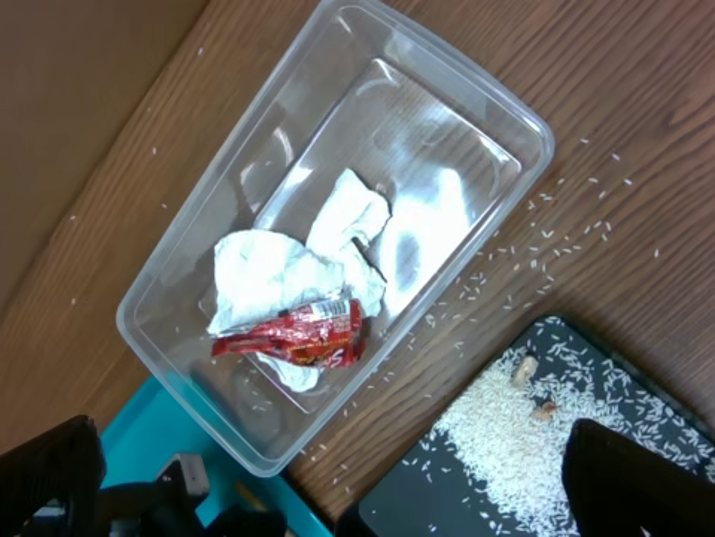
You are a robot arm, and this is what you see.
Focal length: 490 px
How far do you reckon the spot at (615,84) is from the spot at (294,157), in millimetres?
Between the spot at (615,84) and the spot at (294,157), the distance is 261mm.

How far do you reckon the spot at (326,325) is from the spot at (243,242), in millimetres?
Between the spot at (326,325) and the spot at (243,242), the distance is 108mm.

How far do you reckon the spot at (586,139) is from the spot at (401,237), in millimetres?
Between the spot at (586,139) and the spot at (401,237), the distance is 159mm.

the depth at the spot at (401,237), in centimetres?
In this image, the depth of the spot at (401,237) is roughly 41.6cm.

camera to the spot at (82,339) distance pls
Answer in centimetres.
Seen from the camera, the spot at (82,339) lies at a depth of 52.5cm.

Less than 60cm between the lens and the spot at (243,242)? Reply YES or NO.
YES.

